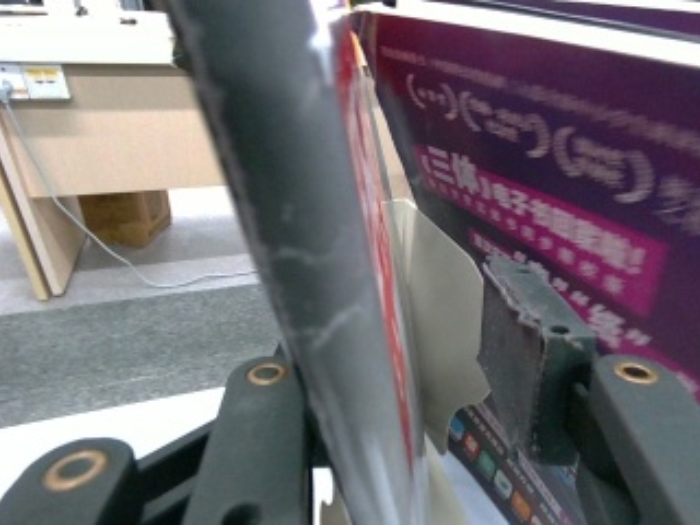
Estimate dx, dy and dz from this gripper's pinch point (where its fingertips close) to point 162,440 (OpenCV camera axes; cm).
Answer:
(-13.6, 10.6, 19.7)

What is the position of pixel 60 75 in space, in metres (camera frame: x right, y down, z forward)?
(-0.691, -0.448, 1.187)

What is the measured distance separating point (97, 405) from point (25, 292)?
1.960 ft

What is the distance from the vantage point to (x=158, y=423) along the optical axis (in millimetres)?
322

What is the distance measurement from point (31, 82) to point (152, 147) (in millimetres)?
292

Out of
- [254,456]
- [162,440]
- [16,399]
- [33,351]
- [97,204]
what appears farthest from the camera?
[97,204]

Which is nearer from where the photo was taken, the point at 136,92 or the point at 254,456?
the point at 254,456

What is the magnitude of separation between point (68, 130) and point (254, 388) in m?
1.435

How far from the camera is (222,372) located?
4.201 feet

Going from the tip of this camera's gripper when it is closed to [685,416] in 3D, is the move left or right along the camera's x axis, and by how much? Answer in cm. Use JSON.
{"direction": "right", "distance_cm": 2.6}

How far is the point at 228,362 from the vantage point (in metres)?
1.317

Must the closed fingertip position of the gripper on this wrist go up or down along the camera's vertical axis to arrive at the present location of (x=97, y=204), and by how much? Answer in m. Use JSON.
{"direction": "up", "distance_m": 0.208}

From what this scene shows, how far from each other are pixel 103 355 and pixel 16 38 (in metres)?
0.789

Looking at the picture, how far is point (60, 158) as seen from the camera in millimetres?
1306

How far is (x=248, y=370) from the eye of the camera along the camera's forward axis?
7.6 centimetres

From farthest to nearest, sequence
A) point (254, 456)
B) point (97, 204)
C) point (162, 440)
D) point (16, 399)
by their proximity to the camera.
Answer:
point (97, 204)
point (16, 399)
point (162, 440)
point (254, 456)

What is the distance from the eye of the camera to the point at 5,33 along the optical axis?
1.142m

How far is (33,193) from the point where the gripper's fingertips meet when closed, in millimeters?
1517

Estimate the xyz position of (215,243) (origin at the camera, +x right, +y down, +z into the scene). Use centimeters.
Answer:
(-50.4, -7.0, 184.2)

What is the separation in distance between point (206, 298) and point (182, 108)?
0.583m

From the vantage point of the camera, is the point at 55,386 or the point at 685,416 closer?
the point at 685,416

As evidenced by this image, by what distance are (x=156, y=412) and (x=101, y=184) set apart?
48.38 inches

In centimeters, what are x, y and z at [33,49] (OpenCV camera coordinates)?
(-72.4, -49.1, 114.6)

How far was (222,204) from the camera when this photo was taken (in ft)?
7.002

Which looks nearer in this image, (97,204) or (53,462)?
(53,462)

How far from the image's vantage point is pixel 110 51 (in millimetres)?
1177

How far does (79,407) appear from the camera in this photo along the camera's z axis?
46.32 inches
